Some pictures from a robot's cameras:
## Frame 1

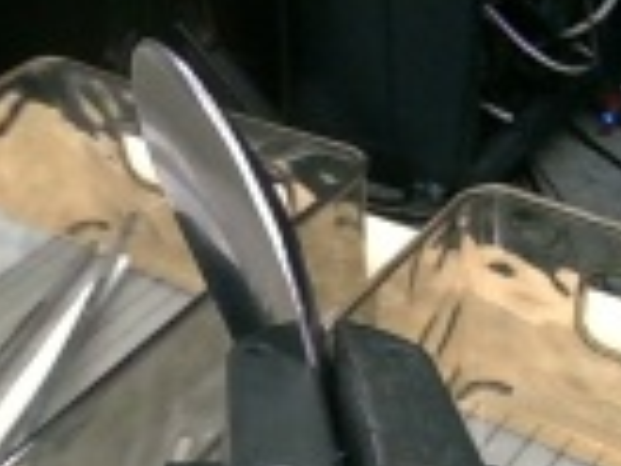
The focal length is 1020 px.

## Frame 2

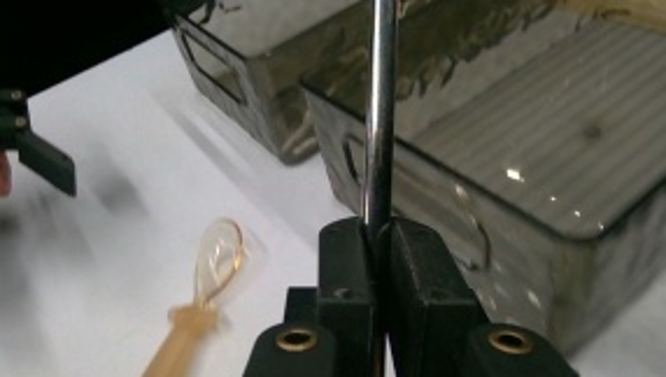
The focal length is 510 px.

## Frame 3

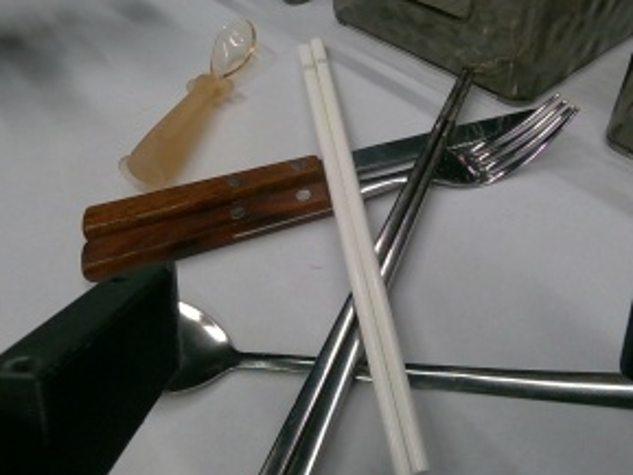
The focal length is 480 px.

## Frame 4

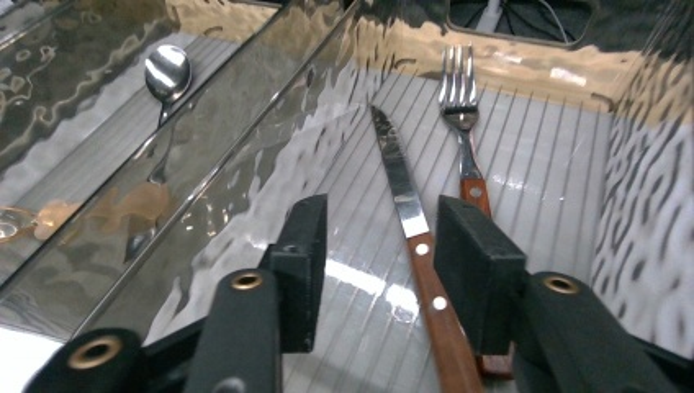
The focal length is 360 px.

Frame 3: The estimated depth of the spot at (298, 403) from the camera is 5.5 inches.
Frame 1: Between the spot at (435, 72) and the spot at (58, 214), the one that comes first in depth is the spot at (58, 214).
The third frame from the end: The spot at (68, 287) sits 11.0 inches from the camera.
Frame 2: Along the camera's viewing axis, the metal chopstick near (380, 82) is 3.7 inches out.
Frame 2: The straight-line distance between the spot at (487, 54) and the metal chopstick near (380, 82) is 9.8 inches.
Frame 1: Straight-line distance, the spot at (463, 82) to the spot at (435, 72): 1.6 inches.
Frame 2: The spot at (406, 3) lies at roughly 12.0 inches from the camera.
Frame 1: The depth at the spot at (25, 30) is 42.2 inches.
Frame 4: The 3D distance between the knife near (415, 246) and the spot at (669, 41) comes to 6.5 inches.
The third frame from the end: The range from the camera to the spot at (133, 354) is 9.3 inches.
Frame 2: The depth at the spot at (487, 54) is 12.5 inches.
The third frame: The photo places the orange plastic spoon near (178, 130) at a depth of 8.9 inches.
